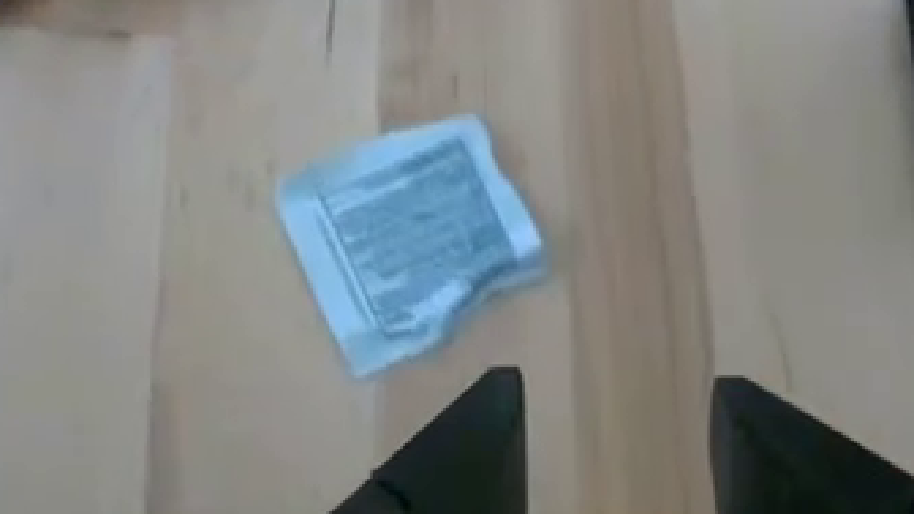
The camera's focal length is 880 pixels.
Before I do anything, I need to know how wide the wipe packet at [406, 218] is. Around 5.2 centimeters
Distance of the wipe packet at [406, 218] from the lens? Around 20.4 centimeters
